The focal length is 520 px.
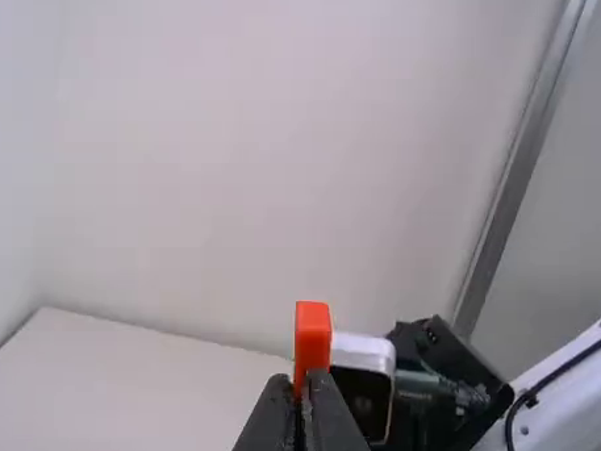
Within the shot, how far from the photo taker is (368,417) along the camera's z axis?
228 mm

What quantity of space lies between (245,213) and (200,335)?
270 mm

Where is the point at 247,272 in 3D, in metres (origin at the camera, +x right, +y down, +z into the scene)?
(-0.100, 0.090, 0.984)

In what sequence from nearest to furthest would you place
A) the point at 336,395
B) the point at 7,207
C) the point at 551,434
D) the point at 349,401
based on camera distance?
the point at 336,395, the point at 349,401, the point at 551,434, the point at 7,207

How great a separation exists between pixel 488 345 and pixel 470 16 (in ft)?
2.033

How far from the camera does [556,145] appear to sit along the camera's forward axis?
0.904 m

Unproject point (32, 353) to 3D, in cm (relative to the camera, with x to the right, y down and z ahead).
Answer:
(-44.5, 21.1, 84.9)

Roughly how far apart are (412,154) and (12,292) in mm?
739

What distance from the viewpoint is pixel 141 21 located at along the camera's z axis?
33.14 inches

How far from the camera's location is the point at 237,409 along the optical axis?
842 mm

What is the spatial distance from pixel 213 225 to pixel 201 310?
0.178m

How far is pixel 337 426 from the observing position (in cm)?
7.1

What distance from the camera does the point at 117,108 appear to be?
34.85 inches

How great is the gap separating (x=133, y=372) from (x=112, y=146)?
39.4cm

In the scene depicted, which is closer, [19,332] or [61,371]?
[61,371]

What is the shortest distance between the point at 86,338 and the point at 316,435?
957 millimetres

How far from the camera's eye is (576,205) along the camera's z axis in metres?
0.939

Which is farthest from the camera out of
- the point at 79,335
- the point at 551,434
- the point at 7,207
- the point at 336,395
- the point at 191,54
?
the point at 79,335

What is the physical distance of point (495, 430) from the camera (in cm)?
34.0

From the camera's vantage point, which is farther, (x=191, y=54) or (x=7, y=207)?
(x=191, y=54)

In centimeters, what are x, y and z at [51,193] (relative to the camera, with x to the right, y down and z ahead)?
(-45.6, -5.8, 93.2)

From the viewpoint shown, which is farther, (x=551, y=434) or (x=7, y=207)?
(x=7, y=207)

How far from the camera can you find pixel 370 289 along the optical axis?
996 mm
